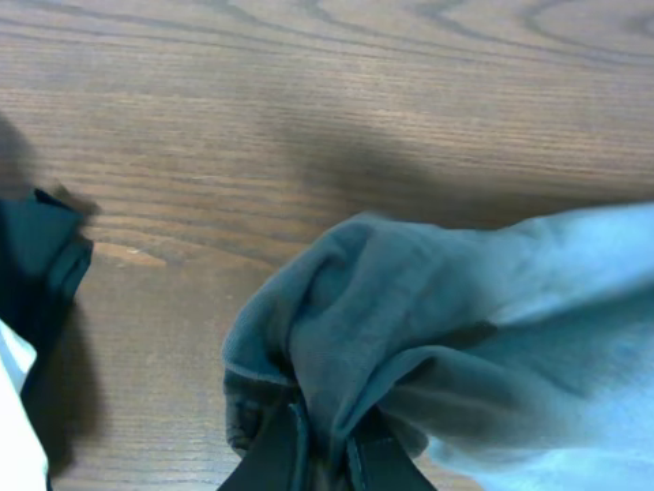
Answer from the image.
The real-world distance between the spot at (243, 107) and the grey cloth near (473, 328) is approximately twenty-four centimetres.
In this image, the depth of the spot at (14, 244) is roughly twenty-six centimetres.
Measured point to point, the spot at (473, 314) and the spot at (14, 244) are twenty-eight centimetres apart.
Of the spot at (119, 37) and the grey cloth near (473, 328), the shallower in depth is the grey cloth near (473, 328).
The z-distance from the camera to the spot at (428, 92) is thirty-seven centimetres.
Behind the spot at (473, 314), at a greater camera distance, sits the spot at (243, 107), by nine centimetres.
